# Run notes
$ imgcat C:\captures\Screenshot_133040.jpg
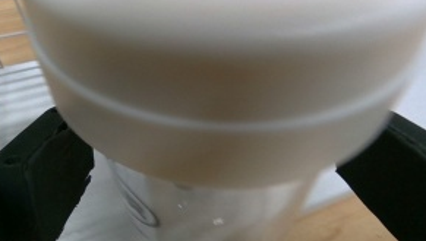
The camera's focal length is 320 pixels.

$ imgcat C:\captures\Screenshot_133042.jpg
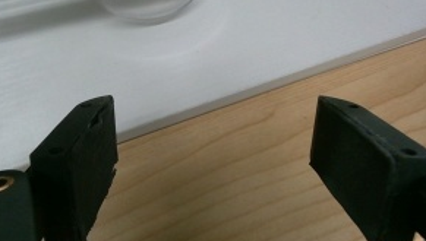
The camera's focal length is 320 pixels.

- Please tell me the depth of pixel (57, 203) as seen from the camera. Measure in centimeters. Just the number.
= 6.8
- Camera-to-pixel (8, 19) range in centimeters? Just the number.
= 17.0
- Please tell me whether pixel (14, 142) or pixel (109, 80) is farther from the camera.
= pixel (109, 80)
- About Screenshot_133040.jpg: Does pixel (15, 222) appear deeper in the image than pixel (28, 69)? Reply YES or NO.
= NO
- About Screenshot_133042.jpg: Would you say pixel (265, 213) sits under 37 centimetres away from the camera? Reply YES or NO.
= YES
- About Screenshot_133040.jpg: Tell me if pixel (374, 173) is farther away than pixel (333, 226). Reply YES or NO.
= NO
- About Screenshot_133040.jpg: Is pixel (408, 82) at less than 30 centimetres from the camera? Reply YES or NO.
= YES
